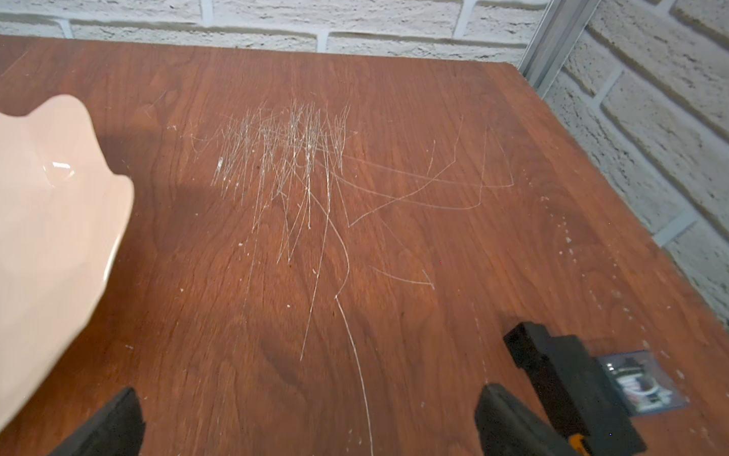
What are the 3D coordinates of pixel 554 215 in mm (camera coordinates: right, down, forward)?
(151, -11, 308)

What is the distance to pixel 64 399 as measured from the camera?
153mm

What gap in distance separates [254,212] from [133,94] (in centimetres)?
19.7

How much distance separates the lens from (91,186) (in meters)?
0.18

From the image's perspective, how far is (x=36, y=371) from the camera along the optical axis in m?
0.11

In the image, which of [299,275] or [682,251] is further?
[682,251]

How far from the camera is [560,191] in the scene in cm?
32.9

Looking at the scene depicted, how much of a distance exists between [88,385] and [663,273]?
1.252 feet

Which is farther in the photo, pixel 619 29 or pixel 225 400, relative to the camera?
pixel 619 29

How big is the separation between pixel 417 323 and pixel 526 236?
122mm

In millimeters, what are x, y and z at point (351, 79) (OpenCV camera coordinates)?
(-18, -160, 388)

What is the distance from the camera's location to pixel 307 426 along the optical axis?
0.577 ft

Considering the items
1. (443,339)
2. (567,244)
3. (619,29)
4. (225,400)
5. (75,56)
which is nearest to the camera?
(225,400)

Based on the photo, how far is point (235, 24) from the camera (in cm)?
38.3

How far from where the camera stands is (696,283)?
1.104ft

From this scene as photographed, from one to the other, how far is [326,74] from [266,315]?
0.28 meters

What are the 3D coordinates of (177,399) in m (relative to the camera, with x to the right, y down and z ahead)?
(-0.097, 0.083, 0.167)

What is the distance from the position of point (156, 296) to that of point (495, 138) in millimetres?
330

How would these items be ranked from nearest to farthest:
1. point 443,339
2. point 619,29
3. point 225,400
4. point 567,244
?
point 225,400
point 443,339
point 567,244
point 619,29

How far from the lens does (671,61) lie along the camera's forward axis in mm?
347

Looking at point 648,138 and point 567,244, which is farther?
point 648,138

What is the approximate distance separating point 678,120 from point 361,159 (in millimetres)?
279

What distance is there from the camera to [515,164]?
1.119 feet
